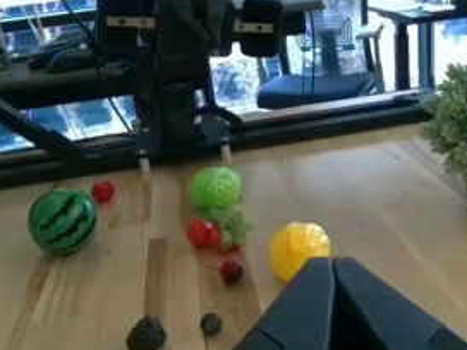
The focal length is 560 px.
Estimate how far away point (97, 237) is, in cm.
54.2
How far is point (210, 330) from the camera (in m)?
0.385
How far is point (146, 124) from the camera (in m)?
0.714
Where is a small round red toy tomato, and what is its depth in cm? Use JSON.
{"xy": [107, 191], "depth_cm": 64.3}
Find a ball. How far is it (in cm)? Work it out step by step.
Position in the image: (64, 210)
Opposite edges: (28, 221), (95, 221)
Apparent size = 95 − 28 = 67 px
Physical size ≈ 5.9 cm
Distance = focal length × physical size ÷ apparent size = 560 × 5.9 ÷ 67 = 49.3 cm
